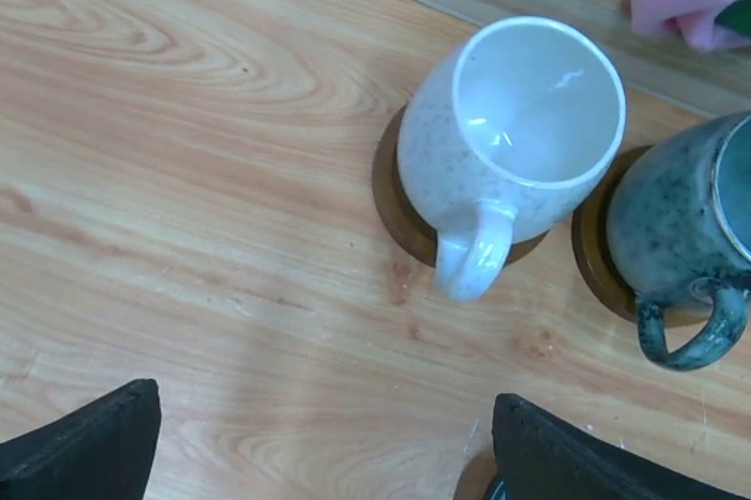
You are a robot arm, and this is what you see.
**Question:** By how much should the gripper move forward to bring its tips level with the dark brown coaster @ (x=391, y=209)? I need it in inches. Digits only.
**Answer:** 6.8

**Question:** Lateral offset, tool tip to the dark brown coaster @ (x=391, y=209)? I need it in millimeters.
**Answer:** 33 to the right

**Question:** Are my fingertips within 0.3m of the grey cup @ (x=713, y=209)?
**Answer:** Yep.

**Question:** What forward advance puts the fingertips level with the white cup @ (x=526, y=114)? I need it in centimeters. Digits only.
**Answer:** 20.1

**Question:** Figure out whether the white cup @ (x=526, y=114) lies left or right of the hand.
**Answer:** right

